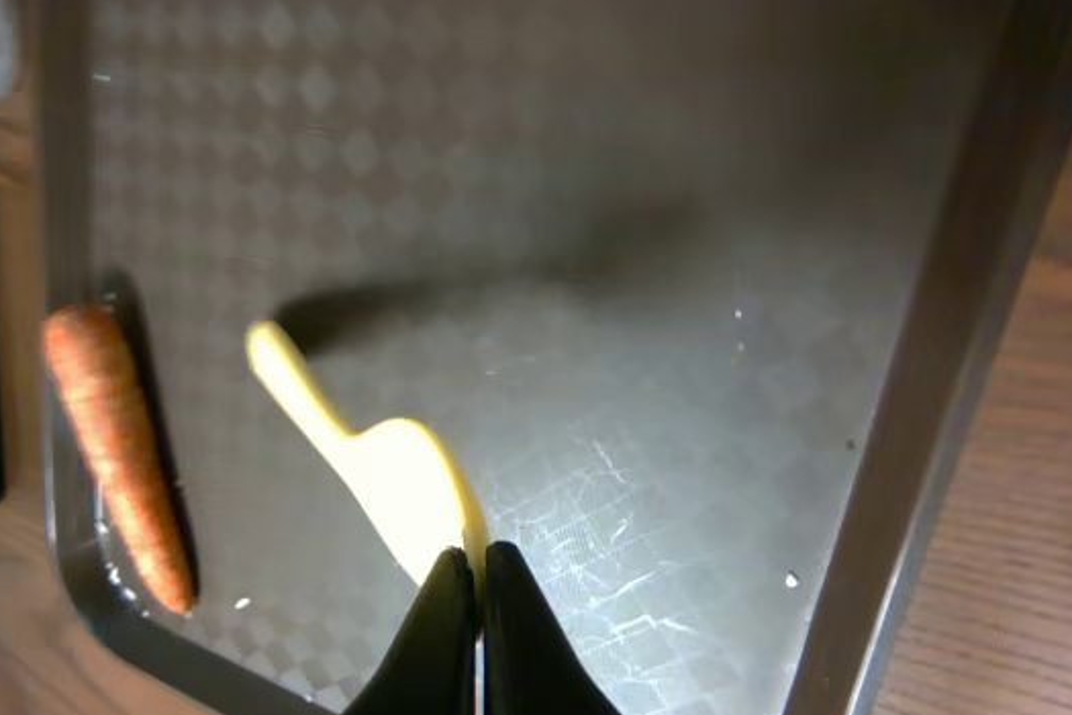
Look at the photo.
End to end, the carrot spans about 12.7cm.
